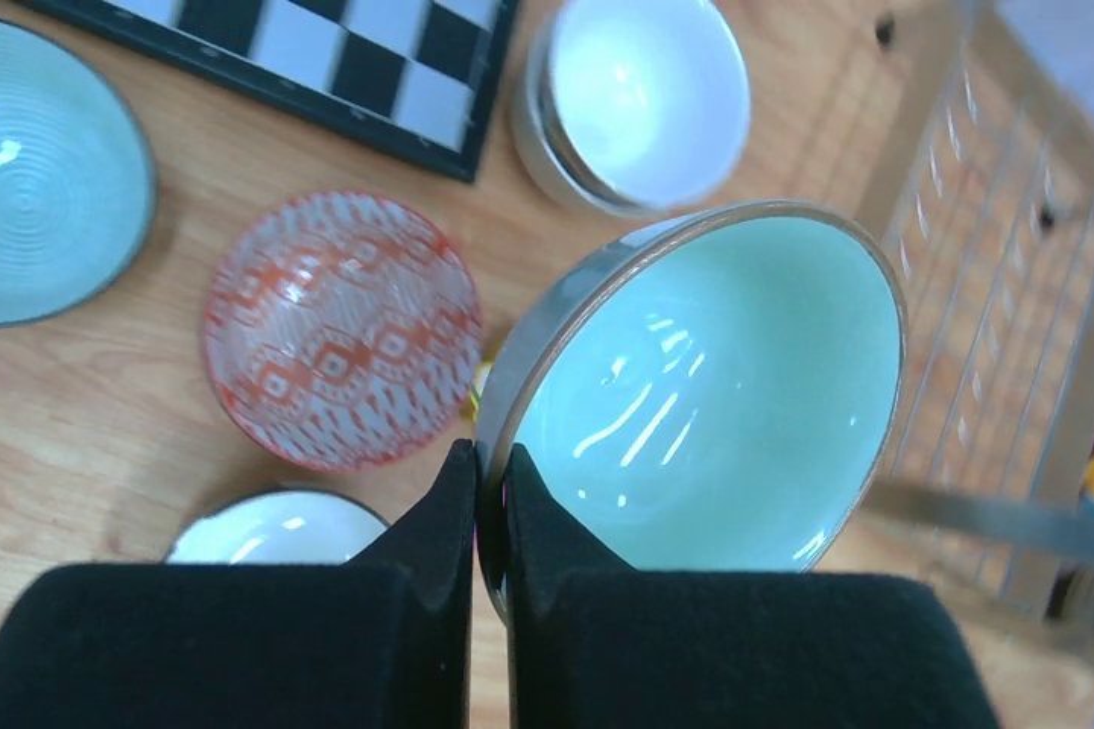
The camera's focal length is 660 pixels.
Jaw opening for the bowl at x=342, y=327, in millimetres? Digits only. 116
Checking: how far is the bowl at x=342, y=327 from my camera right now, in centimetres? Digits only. 31.8
